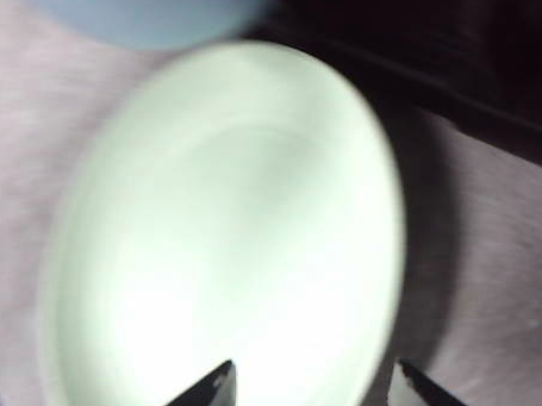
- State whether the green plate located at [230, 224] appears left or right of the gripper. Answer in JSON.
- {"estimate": "left"}
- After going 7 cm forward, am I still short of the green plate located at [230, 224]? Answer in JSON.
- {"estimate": true}
